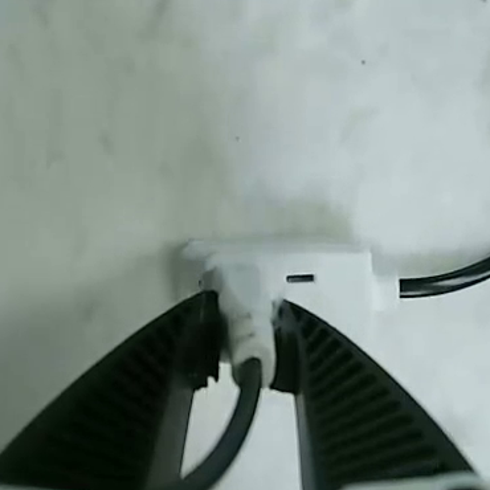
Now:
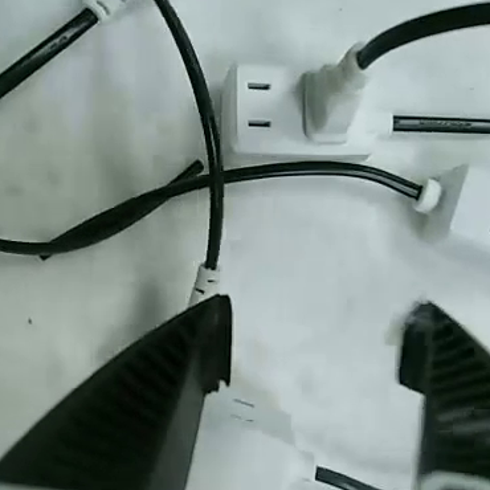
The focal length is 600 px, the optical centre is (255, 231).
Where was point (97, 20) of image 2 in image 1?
out of view
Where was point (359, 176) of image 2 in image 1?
out of view
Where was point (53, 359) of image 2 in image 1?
out of view
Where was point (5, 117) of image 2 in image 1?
out of view
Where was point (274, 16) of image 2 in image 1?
out of view
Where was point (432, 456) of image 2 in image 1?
on the gripper
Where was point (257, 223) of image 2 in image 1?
out of view
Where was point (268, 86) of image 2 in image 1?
out of view
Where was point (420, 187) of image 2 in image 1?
out of view
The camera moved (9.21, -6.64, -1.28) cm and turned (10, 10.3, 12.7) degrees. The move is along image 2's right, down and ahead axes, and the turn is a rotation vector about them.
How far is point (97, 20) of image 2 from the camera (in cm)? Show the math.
In image 1: out of view, so can't triangulate
Depth ≈ 19.4 cm
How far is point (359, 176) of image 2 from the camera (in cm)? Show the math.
In image 1: out of view, so can't triangulate
Depth ≈ 19.8 cm
